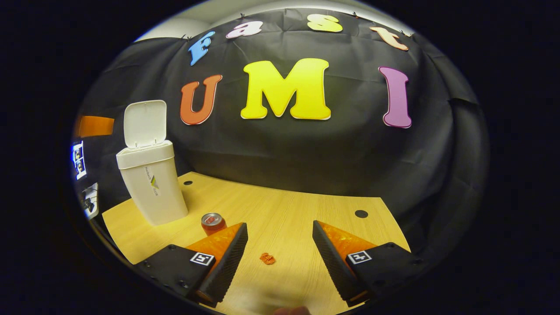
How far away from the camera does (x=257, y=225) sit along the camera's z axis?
411mm

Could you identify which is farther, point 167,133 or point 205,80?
point 167,133

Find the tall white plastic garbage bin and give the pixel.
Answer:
[153, 188]

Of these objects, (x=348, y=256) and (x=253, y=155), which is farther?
(x=253, y=155)

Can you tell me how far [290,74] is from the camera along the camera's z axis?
1.458 feet

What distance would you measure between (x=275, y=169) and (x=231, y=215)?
0.288m

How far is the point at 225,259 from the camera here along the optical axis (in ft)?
0.229

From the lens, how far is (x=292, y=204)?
0.539m

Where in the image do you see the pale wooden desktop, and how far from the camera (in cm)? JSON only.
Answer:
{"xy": [306, 218], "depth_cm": 45.0}

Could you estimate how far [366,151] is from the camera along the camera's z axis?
18.71 inches

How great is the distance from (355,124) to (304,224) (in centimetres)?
44.3

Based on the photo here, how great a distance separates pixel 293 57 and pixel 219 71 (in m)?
0.379

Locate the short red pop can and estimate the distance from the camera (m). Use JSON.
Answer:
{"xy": [213, 224], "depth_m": 0.262}

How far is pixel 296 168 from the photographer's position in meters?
0.577

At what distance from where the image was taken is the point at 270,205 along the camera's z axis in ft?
1.731

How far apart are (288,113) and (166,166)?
0.471 meters

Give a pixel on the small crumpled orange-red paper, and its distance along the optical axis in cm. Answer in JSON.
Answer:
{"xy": [267, 258], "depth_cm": 27.5}

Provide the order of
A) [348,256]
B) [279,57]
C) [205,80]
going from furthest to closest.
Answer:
1. [205,80]
2. [279,57]
3. [348,256]

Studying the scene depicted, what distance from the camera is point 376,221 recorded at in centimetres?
38.7

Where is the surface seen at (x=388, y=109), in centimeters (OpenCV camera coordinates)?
(41.7, -23.0, 38.5)

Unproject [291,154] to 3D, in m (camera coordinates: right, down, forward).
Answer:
(0.043, -0.033, 0.555)
